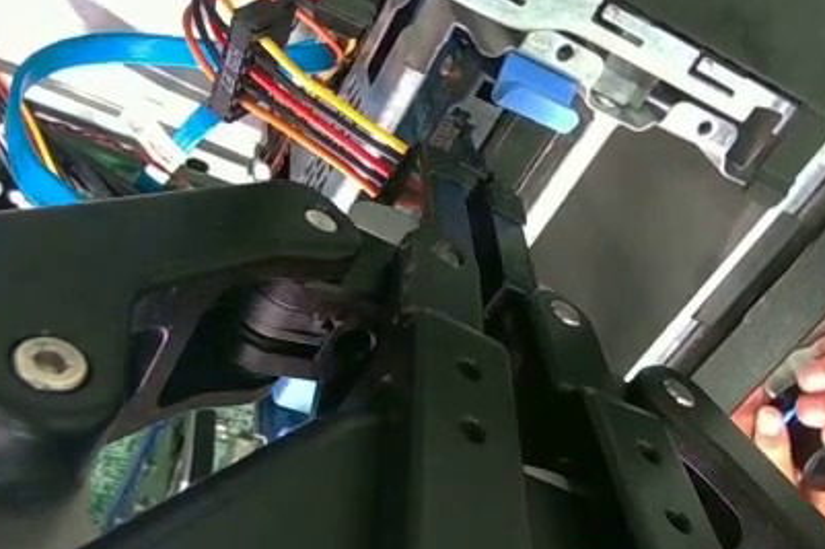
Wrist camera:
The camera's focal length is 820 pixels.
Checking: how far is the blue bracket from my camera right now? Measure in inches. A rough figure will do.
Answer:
Around 6 inches.
